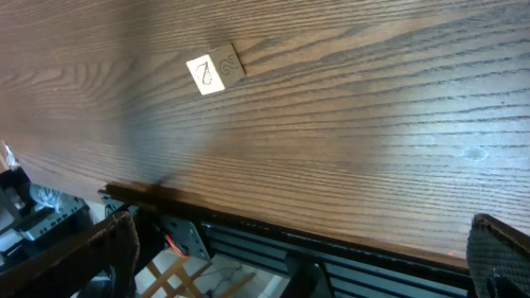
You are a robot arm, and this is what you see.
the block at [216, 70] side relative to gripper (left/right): Left.
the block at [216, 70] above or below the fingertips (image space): Above.
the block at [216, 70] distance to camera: 26.9 cm.
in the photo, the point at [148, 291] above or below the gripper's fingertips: Below.
